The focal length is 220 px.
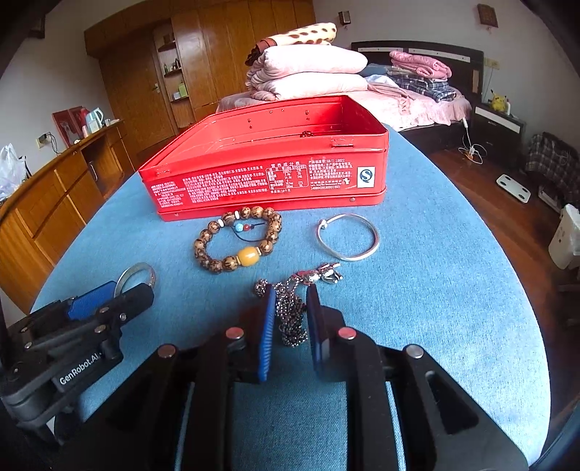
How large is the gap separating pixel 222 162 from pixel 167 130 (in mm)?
3877

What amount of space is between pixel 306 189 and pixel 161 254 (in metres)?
0.149

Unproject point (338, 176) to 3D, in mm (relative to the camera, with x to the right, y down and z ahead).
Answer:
(40, -50, 178)

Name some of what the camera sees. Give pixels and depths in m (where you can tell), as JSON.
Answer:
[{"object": "charm", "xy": [291, 311], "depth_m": 0.115}, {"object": "blue cloth table", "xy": [435, 290], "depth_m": 0.123}, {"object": "open red tin box", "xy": [268, 170], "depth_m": 0.178}, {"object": "brown bead bracelet", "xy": [239, 238]}, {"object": "wide silver cuff bangle", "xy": [135, 277]}, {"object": "thin silver bangle", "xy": [347, 237]}]

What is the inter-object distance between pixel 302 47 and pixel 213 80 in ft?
7.912

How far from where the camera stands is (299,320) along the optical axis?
0.371 feet

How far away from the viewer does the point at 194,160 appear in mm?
174

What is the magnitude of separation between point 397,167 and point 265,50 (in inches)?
40.97

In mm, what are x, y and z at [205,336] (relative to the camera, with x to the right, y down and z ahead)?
(-54, 62, 124)

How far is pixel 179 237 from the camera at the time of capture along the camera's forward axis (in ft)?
0.662

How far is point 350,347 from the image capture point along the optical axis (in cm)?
6.7

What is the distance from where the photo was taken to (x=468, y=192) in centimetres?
100.3

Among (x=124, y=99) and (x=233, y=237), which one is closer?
(x=233, y=237)

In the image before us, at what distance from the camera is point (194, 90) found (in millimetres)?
2475

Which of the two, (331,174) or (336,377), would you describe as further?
(331,174)

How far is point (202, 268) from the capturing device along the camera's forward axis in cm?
16.7

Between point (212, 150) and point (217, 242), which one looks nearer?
point (217, 242)

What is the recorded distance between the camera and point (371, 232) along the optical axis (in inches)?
6.66
